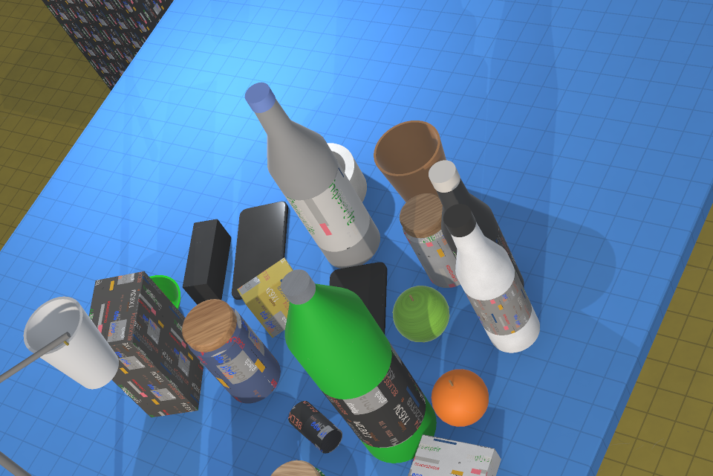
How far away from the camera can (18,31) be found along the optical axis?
3.715 m

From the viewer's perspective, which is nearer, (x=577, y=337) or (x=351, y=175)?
(x=577, y=337)

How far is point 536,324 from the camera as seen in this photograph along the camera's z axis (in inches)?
56.58

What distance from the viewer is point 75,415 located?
5.323 ft

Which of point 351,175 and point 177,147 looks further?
point 177,147

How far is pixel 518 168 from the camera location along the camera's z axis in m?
1.595

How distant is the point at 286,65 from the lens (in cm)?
186.1

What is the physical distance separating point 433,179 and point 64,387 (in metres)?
0.625

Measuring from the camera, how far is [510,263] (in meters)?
1.352

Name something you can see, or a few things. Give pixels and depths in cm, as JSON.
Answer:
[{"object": "bottle", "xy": [356, 367], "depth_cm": 126.0}]

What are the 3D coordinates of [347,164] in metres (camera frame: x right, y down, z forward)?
(-0.011, -0.095, 1.636)

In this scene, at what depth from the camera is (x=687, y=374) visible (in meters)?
2.335

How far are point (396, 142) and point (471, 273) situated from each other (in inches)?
11.75

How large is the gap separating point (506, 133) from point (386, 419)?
470mm

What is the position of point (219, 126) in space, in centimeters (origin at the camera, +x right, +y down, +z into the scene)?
(-20.0, -16.2, 183.7)

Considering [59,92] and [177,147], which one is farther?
[59,92]

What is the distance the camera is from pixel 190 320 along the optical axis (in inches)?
57.31

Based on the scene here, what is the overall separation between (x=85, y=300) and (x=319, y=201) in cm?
42.8
